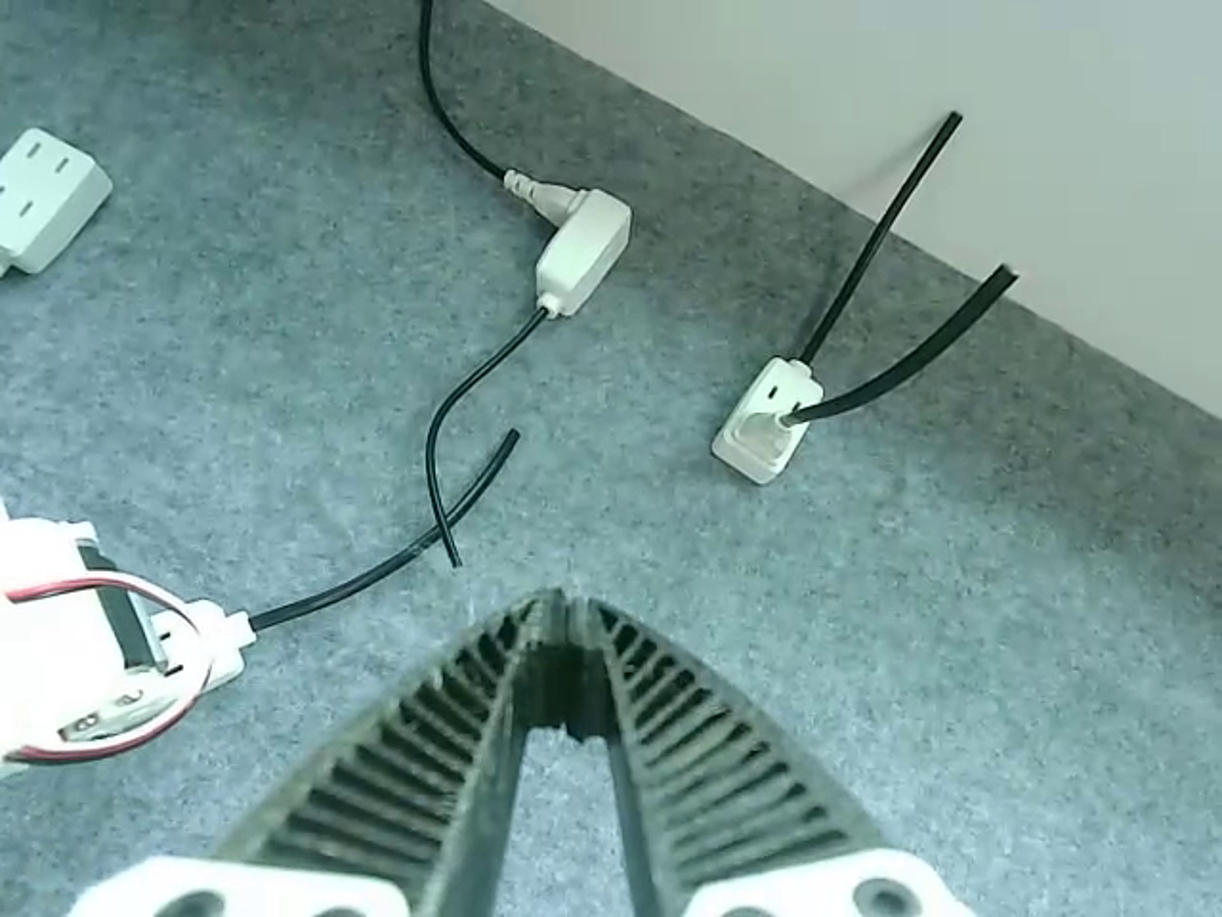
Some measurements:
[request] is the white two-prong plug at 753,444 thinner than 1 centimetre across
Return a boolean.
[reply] false
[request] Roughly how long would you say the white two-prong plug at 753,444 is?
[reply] 5.3 centimetres
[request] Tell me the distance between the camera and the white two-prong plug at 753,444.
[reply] 35.2 centimetres
